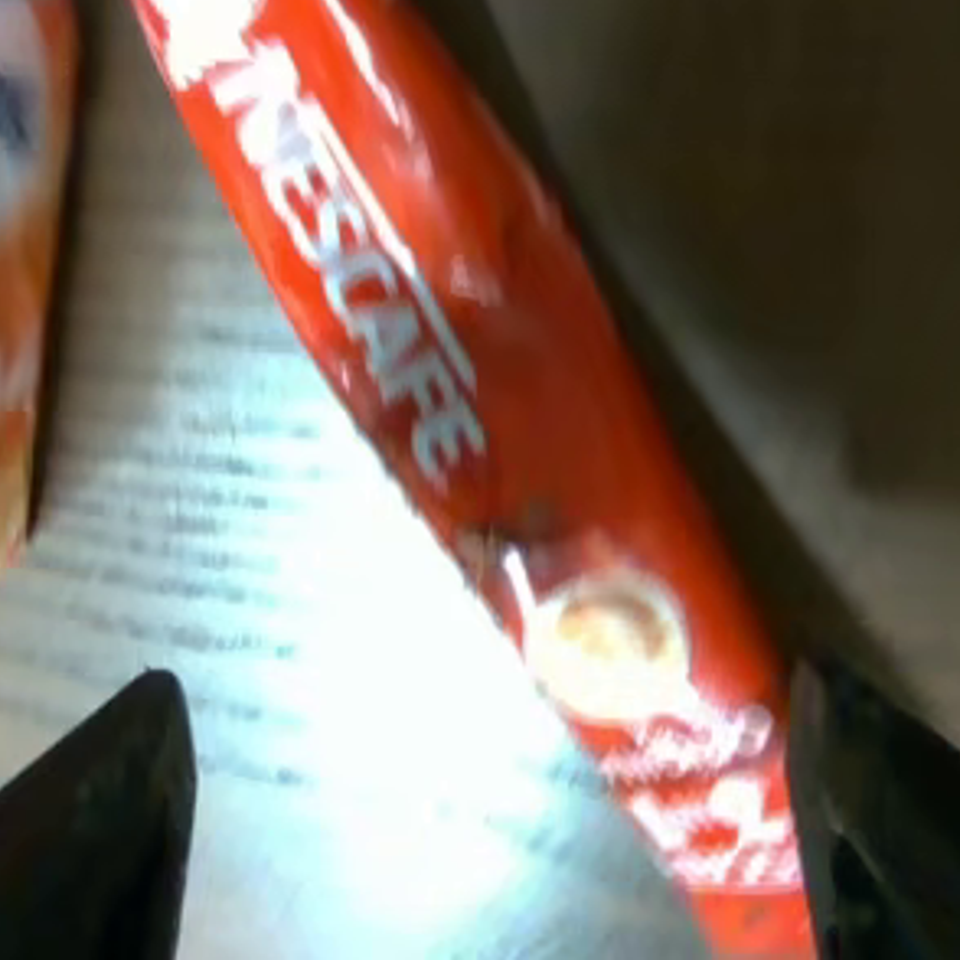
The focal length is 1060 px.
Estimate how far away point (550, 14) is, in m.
0.109
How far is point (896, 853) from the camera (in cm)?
6.7
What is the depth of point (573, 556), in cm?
11.2
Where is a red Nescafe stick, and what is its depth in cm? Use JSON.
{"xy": [416, 253], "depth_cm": 10.5}
